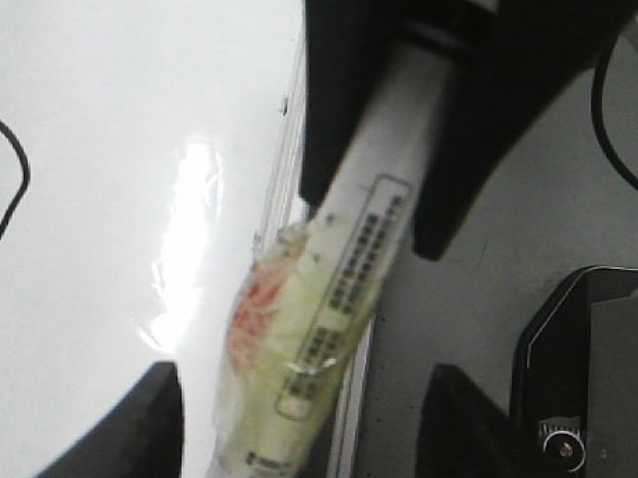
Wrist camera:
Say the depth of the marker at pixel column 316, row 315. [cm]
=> 10.2 centimeters
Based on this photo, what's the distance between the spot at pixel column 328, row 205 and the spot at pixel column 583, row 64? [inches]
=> 1.6 inches
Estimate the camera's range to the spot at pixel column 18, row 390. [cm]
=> 23.9 centimeters
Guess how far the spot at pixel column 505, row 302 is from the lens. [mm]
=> 1059 millimeters
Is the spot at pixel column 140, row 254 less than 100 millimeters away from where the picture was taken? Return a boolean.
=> false
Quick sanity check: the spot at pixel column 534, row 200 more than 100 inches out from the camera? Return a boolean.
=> false
